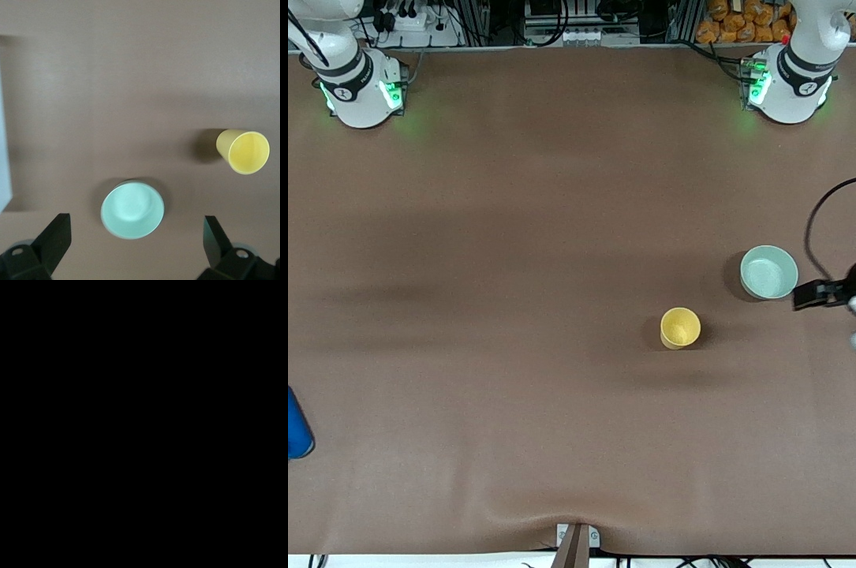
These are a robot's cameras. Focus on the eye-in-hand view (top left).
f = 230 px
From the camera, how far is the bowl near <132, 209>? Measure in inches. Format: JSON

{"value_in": 18.7}

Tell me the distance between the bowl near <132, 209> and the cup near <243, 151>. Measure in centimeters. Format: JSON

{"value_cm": 25.4}

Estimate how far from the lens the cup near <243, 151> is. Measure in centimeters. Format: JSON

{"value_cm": 43.1}

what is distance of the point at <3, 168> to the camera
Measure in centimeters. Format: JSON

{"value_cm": 42.7}

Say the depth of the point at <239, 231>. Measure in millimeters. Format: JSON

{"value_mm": 503}

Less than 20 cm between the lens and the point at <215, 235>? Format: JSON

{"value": true}

